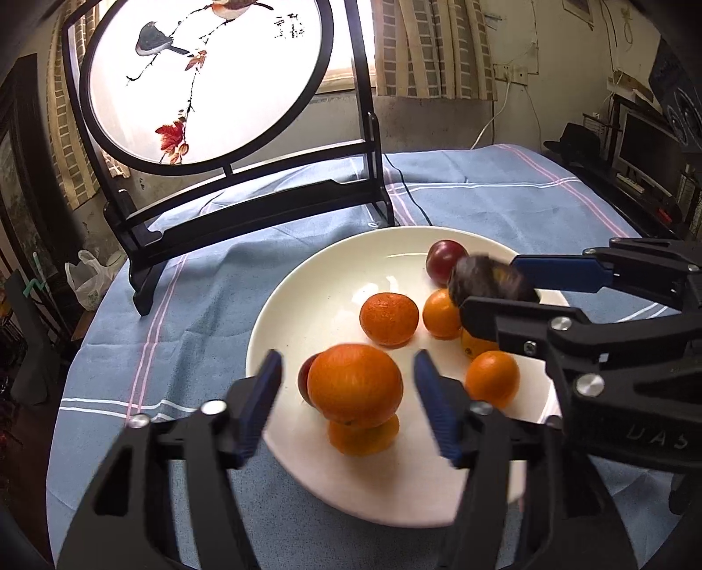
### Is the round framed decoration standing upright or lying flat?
It is standing upright in its stand.

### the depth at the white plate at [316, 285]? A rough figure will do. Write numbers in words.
two hundred forty-four millimetres

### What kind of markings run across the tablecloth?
Pink and white stripes

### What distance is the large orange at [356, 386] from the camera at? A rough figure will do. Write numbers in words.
one hundred thirteen millimetres

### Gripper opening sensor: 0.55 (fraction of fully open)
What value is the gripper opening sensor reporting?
The gripper opening sensor reads 0.55 of fully open.

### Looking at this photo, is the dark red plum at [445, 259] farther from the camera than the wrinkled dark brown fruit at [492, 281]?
yes

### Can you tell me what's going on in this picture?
Black gripper jaws reach toward a plate of orange and dark red fruit on a cloth-covered table, with a round bird-themed decoration standing behind it.

